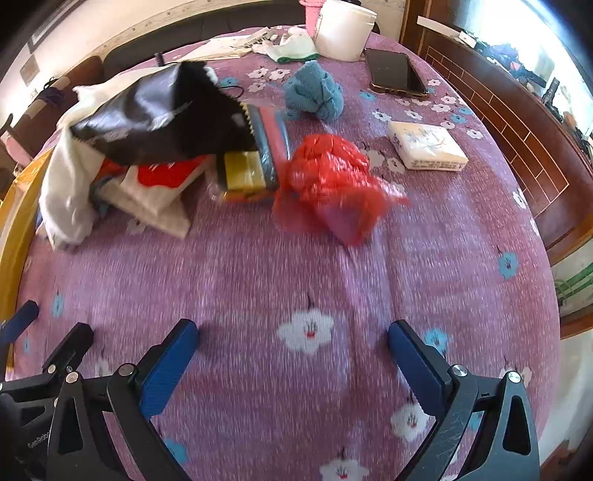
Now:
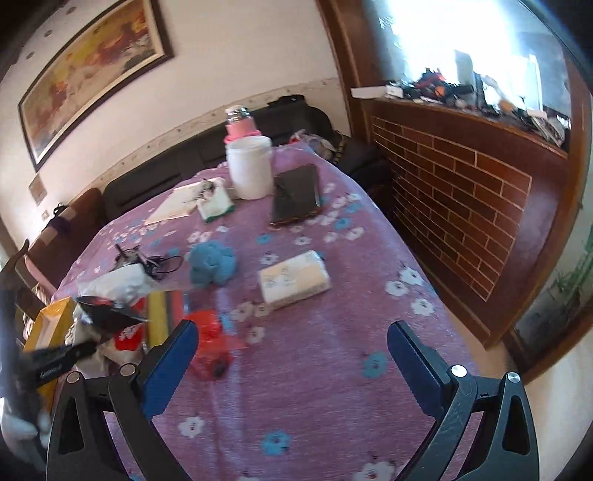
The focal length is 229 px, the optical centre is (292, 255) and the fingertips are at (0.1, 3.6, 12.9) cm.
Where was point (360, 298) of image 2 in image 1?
[493, 194]
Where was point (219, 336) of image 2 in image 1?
[366, 172]
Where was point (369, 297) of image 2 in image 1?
[501, 196]
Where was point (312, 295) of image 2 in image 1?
[447, 170]
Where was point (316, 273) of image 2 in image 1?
[456, 150]
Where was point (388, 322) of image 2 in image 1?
[519, 228]
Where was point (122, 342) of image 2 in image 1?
[152, 173]
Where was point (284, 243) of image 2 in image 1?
[394, 109]
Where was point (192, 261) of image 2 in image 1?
[297, 80]
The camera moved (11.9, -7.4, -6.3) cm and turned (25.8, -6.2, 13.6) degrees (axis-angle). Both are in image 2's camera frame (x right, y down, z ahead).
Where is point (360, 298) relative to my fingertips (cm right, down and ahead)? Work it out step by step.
In image 1: (493, 194)
Lens distortion: too large to triangulate
Depth by eye ≈ 20.2 cm
Right of the camera ≈ 6.3 cm
Down from the camera ≈ 4.0 cm
From the fingertips = (right, down, depth) − fingertips = (6.3, 4.0, 20.2) − (0.1, 3.6, 12.9) = (6.2, 0.4, 7.3) cm
Would the fingertips close on that exact spot? no
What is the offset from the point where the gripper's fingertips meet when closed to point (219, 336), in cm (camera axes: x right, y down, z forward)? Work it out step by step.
In image 1: (366, 172)
Lens distortion: small
Corrected for the turn = (366, 172) rotated by (-25.8, 6.2, -13.6) degrees = (379, 259)
Disparity in x = 379 − 219 = 160 px
Pixels from centre = 379 − 292 = 87 px
Depth = (focal length × move right − pixels from centre × move ahead) ÷ disparity = (229 × 11.9 − 87 × (-6.3)) ÷ 160 = (2725.1 − (-548.1)) ÷ 160 = 3273.2 ÷ 160 = 20.5 cm
Right of the camera ≈ -7.2 cm
Down from the camera ≈ 7.9 cm
From the fingertips = (right, down, depth) − fingertips = (-7.2, 7.9, 20.5) − (0.1, 3.6, 12.9) = (-7.3, 4.3, 7.6) cm
Would the fingertips close on that exact spot? no
